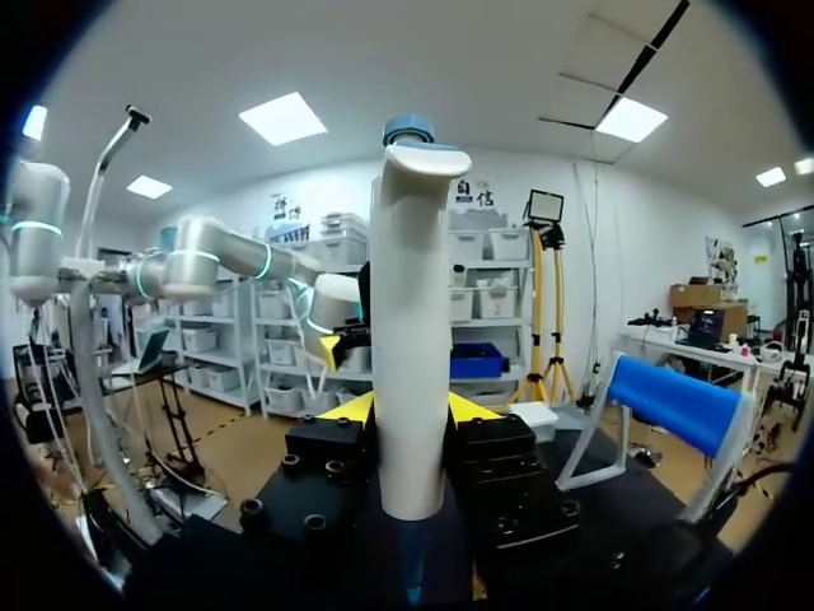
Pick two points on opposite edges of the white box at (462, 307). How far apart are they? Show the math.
Physical size ≈ 22.6 cm
Edges: (462, 289), (462, 321)
Size in the image = 321 - 289 = 32 px
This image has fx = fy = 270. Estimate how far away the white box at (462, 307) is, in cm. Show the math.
Distance = focal length * physical size / size in the image = 270 * 22.6 / 32 = 190.7 cm
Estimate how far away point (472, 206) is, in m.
2.405
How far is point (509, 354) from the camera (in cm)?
233.9
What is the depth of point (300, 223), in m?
2.614
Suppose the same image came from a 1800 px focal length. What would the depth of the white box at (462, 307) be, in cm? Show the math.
Distance = focal length * physical size / size in the image = 1800 * 22.6 / 32 = 1271.2 cm
